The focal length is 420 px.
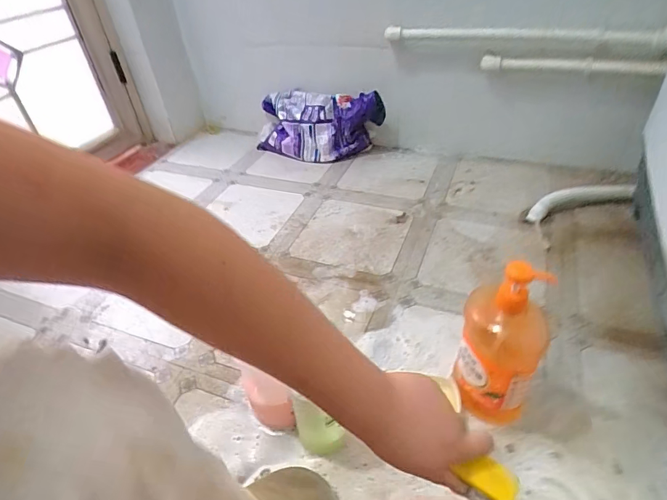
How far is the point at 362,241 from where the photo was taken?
0.948m

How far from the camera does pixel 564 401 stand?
0.614 metres

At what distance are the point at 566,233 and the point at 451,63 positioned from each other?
504 millimetres

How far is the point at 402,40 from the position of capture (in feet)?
3.449

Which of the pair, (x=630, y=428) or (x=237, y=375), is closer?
(x=630, y=428)

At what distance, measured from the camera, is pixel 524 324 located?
0.513m

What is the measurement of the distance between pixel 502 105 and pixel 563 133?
0.641 feet

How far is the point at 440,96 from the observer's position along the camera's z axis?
1.244m

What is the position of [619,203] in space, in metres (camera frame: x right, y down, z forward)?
(0.640, -0.104, 0.929)

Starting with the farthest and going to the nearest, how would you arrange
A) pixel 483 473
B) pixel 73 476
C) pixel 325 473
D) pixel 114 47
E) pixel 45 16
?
pixel 114 47, pixel 45 16, pixel 325 473, pixel 483 473, pixel 73 476

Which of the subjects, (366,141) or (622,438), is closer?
(622,438)

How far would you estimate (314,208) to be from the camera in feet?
3.461

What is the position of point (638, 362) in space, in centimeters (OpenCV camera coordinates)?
(47.3, 17.4, 64.3)

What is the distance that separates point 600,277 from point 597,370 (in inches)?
8.64

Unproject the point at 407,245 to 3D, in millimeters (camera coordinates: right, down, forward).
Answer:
(164, -9, 925)

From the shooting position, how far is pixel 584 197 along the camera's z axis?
0.943m

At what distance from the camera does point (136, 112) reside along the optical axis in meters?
1.297

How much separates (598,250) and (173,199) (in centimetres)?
86.4

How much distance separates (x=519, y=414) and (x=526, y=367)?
120mm

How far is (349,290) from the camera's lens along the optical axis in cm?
83.2

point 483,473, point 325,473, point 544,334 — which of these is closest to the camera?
point 483,473

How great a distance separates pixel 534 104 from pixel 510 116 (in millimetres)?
82

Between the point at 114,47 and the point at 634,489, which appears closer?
the point at 634,489
